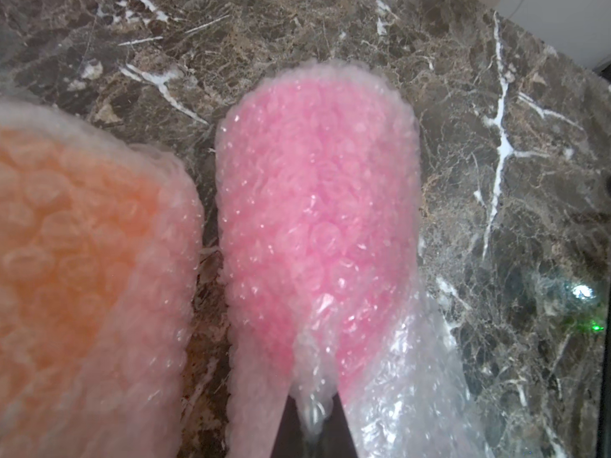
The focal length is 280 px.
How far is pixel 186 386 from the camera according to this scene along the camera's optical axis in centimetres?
14.1

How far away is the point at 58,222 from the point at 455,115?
0.874ft

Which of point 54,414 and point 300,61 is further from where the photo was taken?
point 300,61

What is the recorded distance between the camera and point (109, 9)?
21.3 centimetres

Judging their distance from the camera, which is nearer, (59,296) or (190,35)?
(59,296)

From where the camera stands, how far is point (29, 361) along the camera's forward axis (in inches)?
2.68

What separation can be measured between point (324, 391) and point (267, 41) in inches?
9.48

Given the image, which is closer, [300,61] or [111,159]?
[111,159]

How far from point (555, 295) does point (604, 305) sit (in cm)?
4.2

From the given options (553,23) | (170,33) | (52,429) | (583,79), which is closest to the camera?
(52,429)

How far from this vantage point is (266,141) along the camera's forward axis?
0.334ft

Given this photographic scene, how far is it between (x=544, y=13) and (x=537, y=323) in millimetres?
362

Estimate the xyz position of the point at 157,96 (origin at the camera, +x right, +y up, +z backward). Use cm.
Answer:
(-10.0, 8.4, -19.4)

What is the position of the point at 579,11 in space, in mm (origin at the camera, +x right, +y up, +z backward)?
(315, 234, -319)

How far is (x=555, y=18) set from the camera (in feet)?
1.095

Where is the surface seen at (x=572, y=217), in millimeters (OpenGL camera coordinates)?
(217, 9, -224)

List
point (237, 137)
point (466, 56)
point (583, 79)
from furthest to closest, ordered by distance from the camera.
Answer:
point (583, 79), point (466, 56), point (237, 137)

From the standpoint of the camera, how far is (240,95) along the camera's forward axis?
8.11 inches

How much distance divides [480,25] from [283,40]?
208 millimetres

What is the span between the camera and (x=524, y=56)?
0.282 meters

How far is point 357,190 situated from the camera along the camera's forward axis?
0.097m

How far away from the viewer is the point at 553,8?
0.329m
